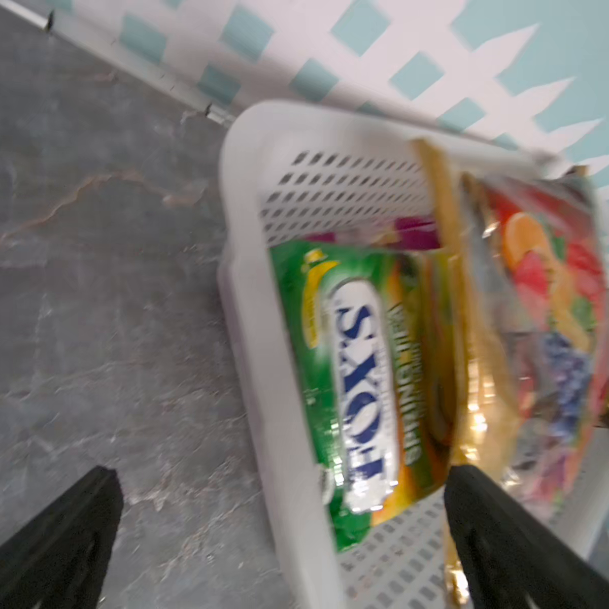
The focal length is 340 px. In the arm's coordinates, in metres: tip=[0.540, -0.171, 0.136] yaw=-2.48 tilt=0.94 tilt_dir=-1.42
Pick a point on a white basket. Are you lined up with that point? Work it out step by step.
White basket: at (318, 168)
Spot straight below the gripper: (159, 450)
Error right in the picture ~ 0.045 m
Error up in the picture ~ 0.136 m
Picture right, in the arm's axes = (cos(yaw), sin(yaw)) = (cos(-2.48), sin(-2.48)) = (-0.789, -0.614)
Picture up, in the arm's axes = (-sin(yaw), cos(yaw)) = (0.614, -0.789)
Move = error right * picture right + error up * picture up = 0.045 * (-0.789, -0.614) + 0.136 * (0.614, -0.789) = (0.048, -0.135) m
New position = tip + move = (0.540, -0.171) + (0.048, -0.135) = (0.588, -0.306) m
Distance to move = sqrt(0.048**2 + (-0.135)**2) = 0.143 m
Lined up (within 0.02 m)? 0.143 >= 0.02, so no
